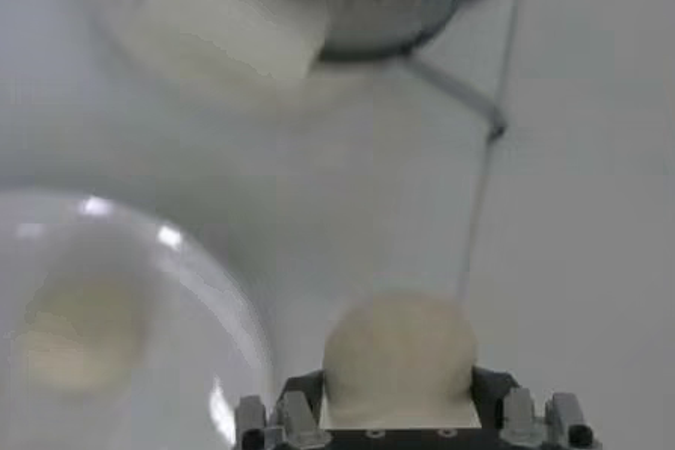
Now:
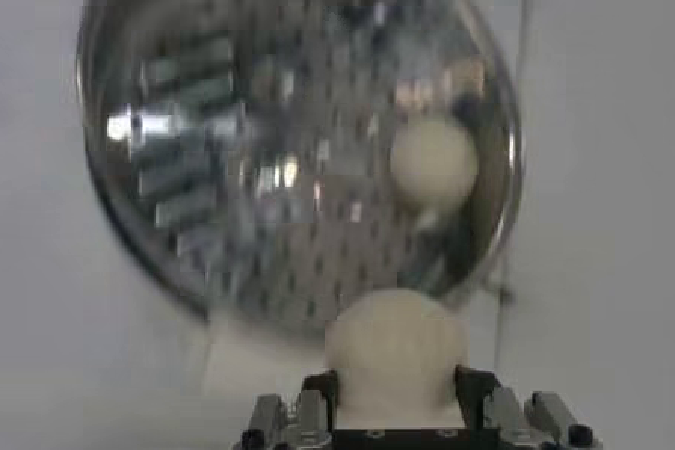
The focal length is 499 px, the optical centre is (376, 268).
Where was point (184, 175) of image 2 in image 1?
out of view
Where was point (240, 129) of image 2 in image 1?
out of view
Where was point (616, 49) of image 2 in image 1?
out of view
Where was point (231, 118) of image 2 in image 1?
out of view
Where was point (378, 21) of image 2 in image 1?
out of view
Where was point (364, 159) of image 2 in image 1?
out of view
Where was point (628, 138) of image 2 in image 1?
out of view
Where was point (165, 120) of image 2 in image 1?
out of view
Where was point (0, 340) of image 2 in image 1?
out of view
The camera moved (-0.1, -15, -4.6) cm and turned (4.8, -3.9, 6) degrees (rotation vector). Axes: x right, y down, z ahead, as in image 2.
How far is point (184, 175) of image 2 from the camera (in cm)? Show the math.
In image 1: out of view, so can't triangulate
Estimated depth: about 33.5 cm
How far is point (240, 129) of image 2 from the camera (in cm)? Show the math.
In image 1: out of view, so can't triangulate
Estimated depth: about 35.9 cm
